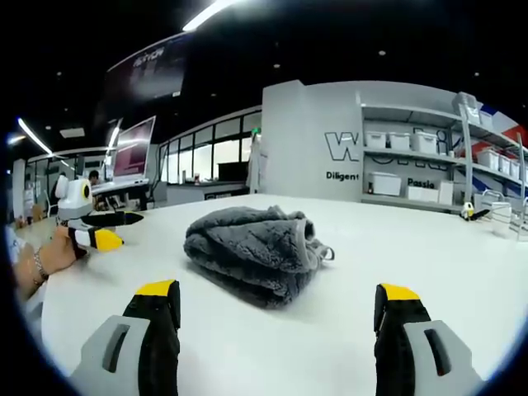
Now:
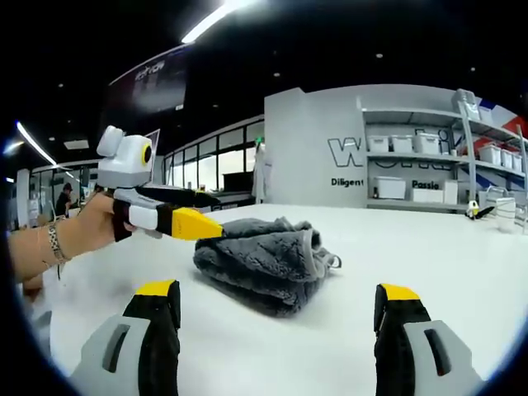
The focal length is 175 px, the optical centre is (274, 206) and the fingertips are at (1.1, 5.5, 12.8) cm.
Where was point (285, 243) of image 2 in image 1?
[277, 232]
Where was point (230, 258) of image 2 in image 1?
[221, 246]
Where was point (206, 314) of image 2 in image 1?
[195, 303]
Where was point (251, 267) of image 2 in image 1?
[242, 256]
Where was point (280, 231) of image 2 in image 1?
[273, 219]
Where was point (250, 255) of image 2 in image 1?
[241, 243]
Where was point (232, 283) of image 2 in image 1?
[222, 272]
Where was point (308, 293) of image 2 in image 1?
[300, 284]
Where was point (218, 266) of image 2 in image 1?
[208, 255]
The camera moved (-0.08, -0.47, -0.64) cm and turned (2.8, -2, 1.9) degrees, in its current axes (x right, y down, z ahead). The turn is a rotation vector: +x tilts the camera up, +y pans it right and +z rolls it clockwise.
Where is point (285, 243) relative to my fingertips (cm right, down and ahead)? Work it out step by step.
In image 1: (277, 232)
Lens distortion: small
With the camera's turn undone = (277, 232) rotated by (-2.8, 2, -1.9) degrees = (284, 241)
Shift in y = 241 - 243 = -2 px, too small to triangulate
Estimated depth ~ 17.4 cm
Right of the camera = (x - centre x) * depth / focal length = (285 - 274) * 17.4 / 175 = 1.1 cm
Down from the camera = (y - centre y) * depth / focal length = (243 - 206) * 17.4 / 175 = 3.7 cm
From the fingertips = (right, down, depth) - fingertips = (1.1, 3.7, 17.4) - (1.1, 5.5, 12.8) = (0.0, -1.8, 4.6) cm
If I closed now, would that point be between the fingertips? no
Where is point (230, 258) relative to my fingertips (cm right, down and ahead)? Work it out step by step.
In image 1: (221, 246)
Lens distortion: small
With the camera's turn undone = (221, 246) rotated by (-2.8, 2, -1.9) degrees = (228, 256)
Shift in x = 228 - 230 = -2 px, too small to triangulate
Estimated depth ~ 21.2 cm
Right of the camera ~ -5.6 cm
Down from the camera ~ 6.7 cm
From the fingertips = (right, down, depth) - fingertips = (-5.6, 6.7, 21.2) - (1.1, 5.5, 12.8) = (-6.7, 1.2, 8.4) cm
If I closed now, would that point be between the fingertips? no
